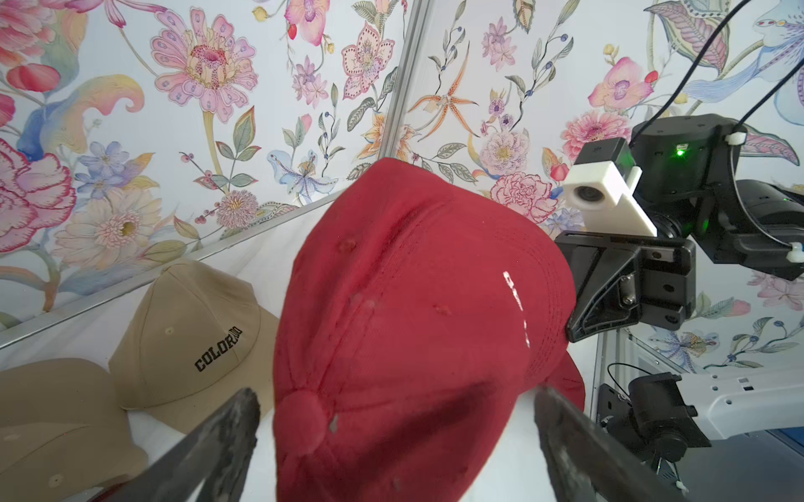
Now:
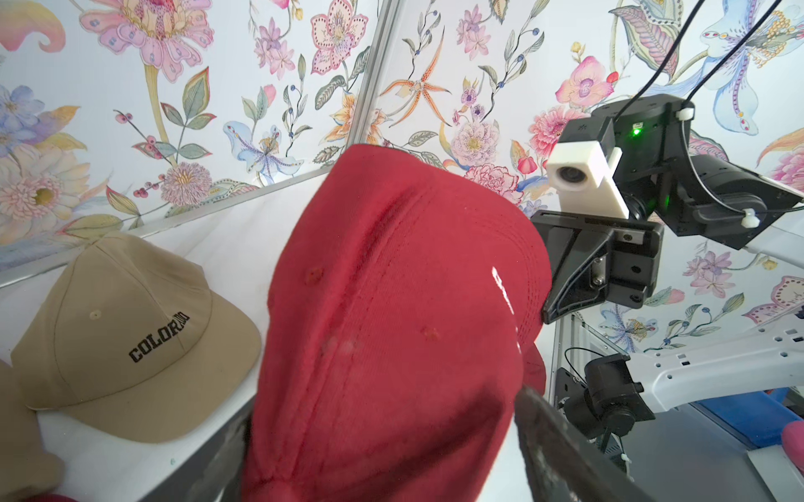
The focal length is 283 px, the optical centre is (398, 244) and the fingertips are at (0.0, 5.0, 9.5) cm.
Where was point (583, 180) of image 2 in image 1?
[601, 199]
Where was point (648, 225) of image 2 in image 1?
[677, 242]
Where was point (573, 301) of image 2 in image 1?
[601, 320]
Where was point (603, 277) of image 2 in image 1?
[634, 297]
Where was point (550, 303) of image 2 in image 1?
[574, 320]
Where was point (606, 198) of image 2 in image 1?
[629, 216]
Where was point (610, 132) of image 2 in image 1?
[625, 152]
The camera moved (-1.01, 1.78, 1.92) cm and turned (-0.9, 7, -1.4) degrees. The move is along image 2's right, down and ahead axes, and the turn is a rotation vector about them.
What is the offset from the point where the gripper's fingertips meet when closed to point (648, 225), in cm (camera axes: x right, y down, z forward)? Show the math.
Match in image 1: (677, 242)
Lens distortion: small
With the camera's turn undone = (677, 242) rotated by (0.9, -7, 1.4) degrees = (616, 244)
Parallax in x = 616 - 648 = -32 px
Pixels from centre = 616 - 398 = 218 px
Depth = (focal length * move right - pixels from centre * move ahead) / parallax = (283 * (-1.01) - 218 * 1.92) / (-32) = (-285.83 - 418.56) / (-32) = -704.39 / (-32) = 22.0 cm
Right of the camera ≈ 19.6 cm
Down from the camera ≈ -1.4 cm
From the fingertips = (right, down, depth) - fingertips = (19.6, -1.4, 22.0) - (0.0, 5.0, 9.5) = (19.6, -6.4, 12.5) cm
Is that point where the fingertips would close? no
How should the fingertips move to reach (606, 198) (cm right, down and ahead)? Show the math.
Match in image 1: (629, 216)
Lens distortion: small
With the camera's turn undone = (629, 216) rotated by (0.9, -7, 1.4) degrees = (577, 219)
Parallax in x = 577 - 606 = -29 px
Pixels from centre = 577 - 398 = 179 px
Depth = (focal length * move right - pixels from centre * move ahead) / parallax = (283 * (-1.01) - 179 * 1.92) / (-29) = (-285.83 - 343.68) / (-29) = -629.51 / (-29) = 21.7 cm
Right of the camera ≈ 16.0 cm
Down from the camera ≈ -3.3 cm
From the fingertips = (right, down, depth) - fingertips = (16.0, -3.3, 21.7) - (0.0, 5.0, 9.5) = (16.0, -8.3, 12.2) cm
Is that point where the fingertips would close? no
